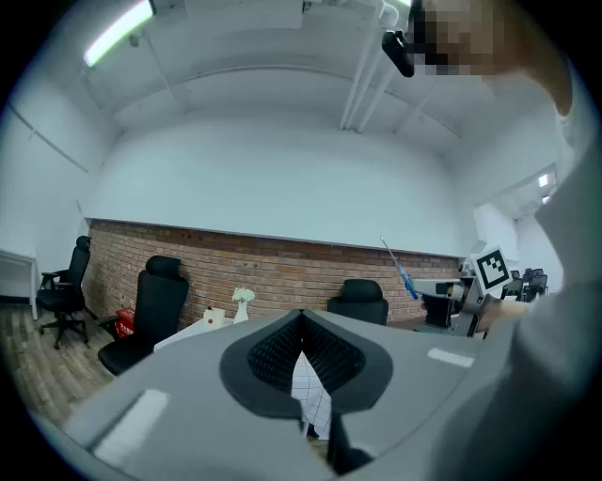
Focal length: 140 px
* **the point at (263, 127) minus the point at (182, 327) depth:** 365 mm
* **the point at (303, 211) depth value:** 1082 mm
* **Euclidean the point at (182, 327)–the point at (303, 211):** 1431 mm
* **viewer distance to the point at (248, 140):** 1202 mm
* **the point at (234, 271) depth estimate:** 1065 mm
* **camera range to the point at (265, 163):** 1152 mm
* **the point at (269, 116) z-depth:** 1313 mm
